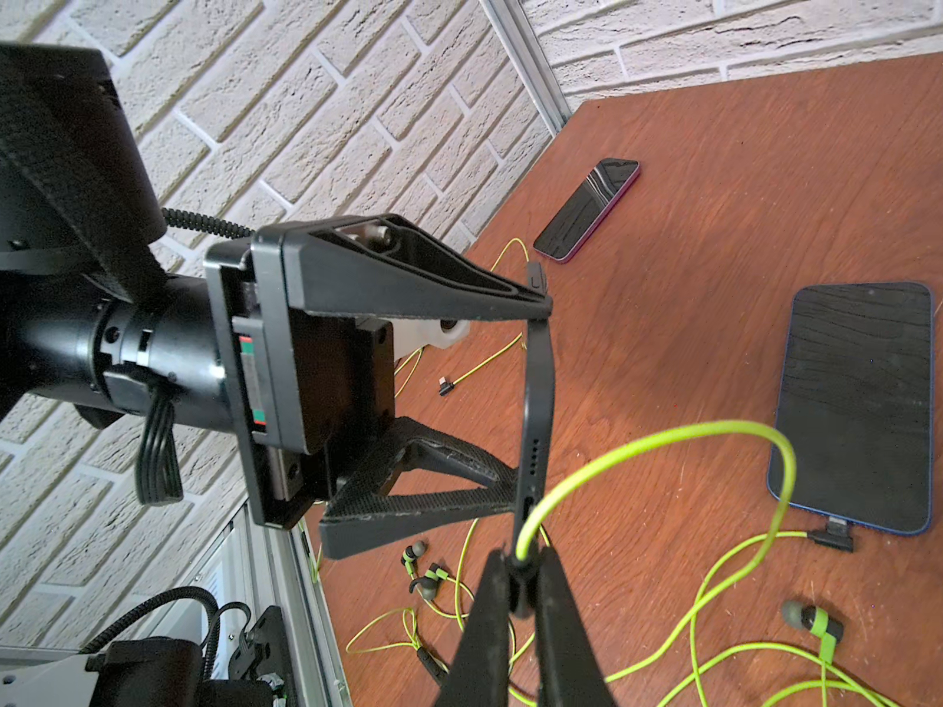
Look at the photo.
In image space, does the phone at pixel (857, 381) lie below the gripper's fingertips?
no
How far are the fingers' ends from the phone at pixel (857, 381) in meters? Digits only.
0.248
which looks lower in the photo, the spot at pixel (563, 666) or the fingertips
the spot at pixel (563, 666)
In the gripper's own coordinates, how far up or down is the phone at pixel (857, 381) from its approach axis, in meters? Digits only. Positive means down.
0.036
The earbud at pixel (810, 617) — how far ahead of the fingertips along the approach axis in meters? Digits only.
0.058
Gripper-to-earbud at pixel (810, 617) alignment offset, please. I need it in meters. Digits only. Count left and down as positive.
(-0.139, 0.110)
